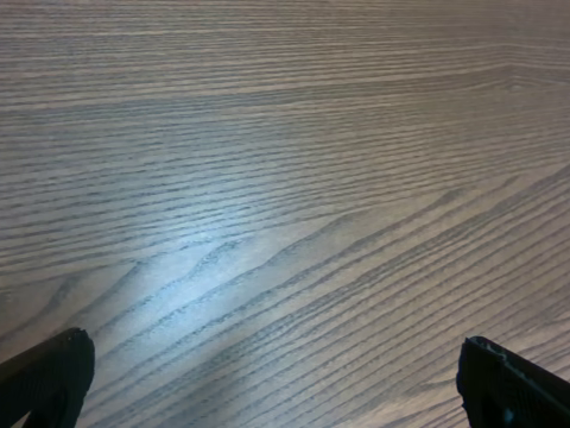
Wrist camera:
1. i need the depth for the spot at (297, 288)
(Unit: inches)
9.2 inches.
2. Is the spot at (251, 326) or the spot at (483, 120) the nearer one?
The spot at (251, 326).
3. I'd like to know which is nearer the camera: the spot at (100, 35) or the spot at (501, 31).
The spot at (100, 35).
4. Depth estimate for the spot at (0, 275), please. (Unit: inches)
7.0 inches.
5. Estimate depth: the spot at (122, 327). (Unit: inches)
7.6 inches.
